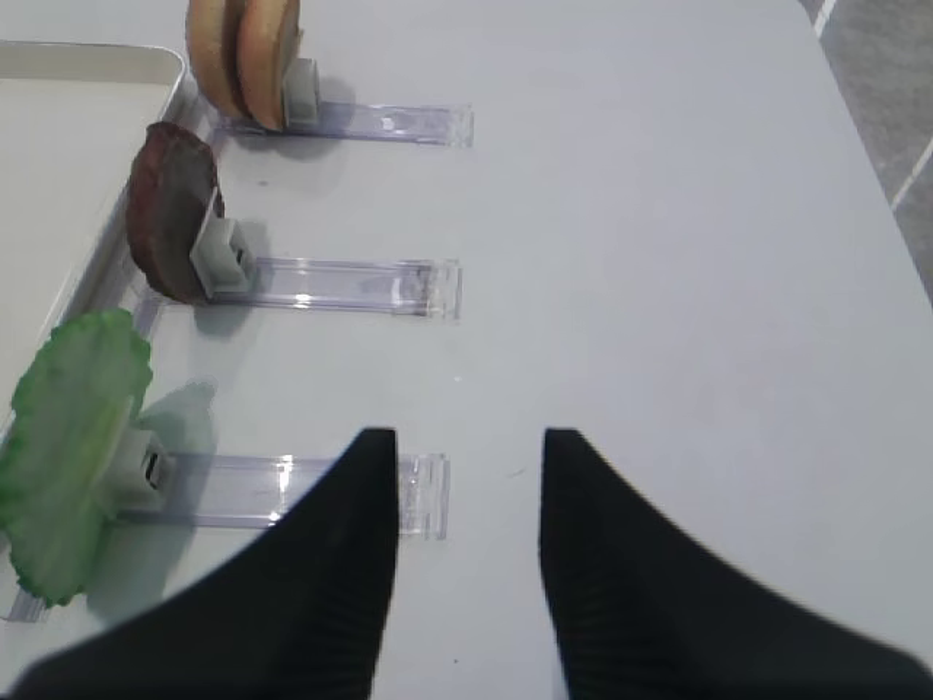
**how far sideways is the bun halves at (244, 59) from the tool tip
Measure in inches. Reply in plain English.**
About 5.2 inches left, I think.

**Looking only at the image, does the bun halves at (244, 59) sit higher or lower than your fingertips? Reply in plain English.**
The bun halves at (244, 59) is higher in the image.

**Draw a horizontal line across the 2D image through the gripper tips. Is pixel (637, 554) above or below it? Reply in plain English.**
In the 2D image, pixel (637, 554) is below the gripper tips.

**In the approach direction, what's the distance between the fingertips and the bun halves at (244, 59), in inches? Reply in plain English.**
About 13.7 inches, forward only.

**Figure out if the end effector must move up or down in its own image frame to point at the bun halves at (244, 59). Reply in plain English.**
It's up.

